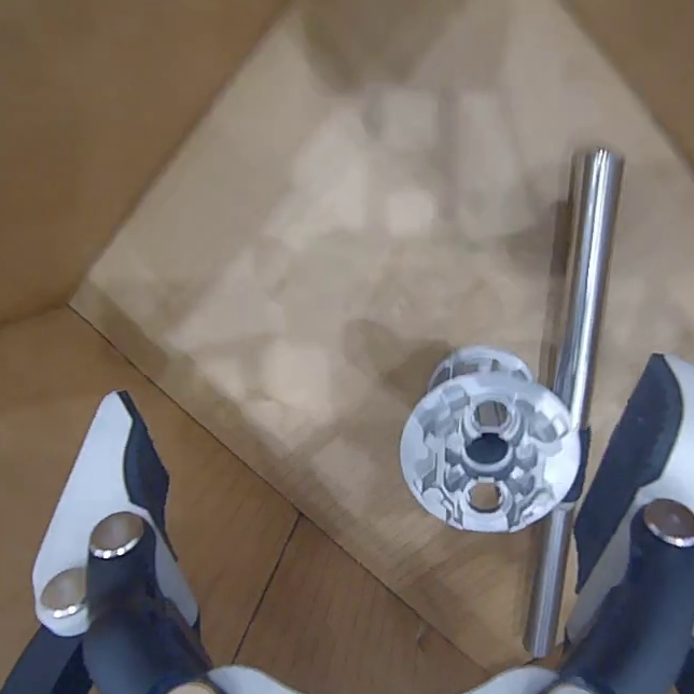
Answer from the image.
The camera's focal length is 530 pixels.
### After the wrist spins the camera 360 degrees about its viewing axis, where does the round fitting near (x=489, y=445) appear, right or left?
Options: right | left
right

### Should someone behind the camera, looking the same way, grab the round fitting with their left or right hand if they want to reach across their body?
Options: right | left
left

